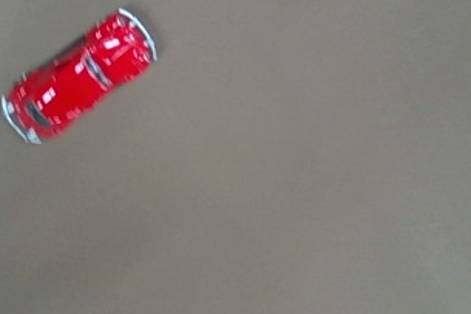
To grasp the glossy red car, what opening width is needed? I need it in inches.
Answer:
about 1.8 inches
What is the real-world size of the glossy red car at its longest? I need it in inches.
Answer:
about 4.7 inches
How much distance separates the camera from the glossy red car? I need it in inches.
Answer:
about 16.4 inches
